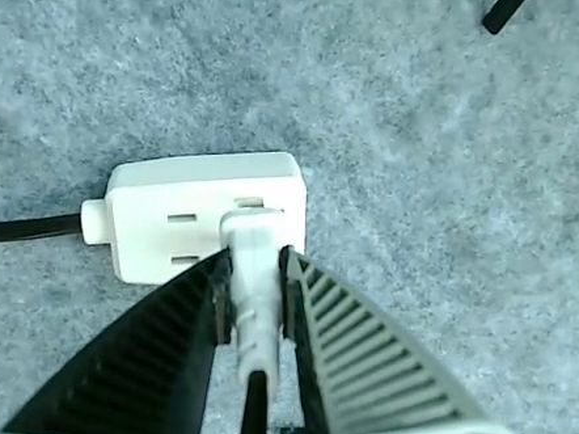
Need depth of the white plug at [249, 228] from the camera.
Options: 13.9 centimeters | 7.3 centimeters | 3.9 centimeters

13.9 centimeters

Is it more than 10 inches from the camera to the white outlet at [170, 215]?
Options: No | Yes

No

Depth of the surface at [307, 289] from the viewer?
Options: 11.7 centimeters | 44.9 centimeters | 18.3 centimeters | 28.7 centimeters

11.7 centimeters

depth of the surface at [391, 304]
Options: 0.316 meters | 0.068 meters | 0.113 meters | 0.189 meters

0.189 meters

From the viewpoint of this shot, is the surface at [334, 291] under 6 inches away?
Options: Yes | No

Yes

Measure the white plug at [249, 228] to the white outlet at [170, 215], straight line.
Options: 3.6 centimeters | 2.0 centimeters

2.0 centimeters

